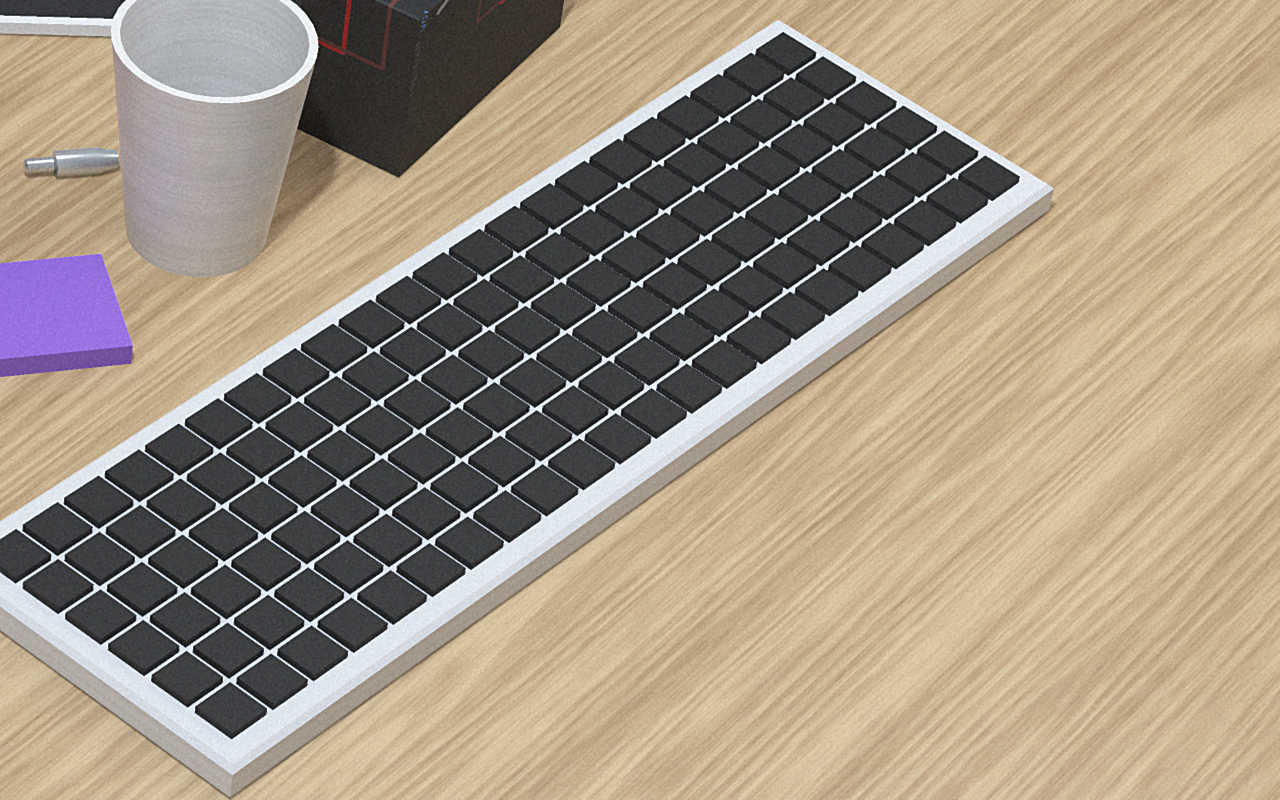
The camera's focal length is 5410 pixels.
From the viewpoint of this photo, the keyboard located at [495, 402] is 6.0 feet away.
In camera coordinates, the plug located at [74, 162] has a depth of 6.2 feet.
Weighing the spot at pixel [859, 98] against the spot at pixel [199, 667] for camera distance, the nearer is the spot at pixel [199, 667].
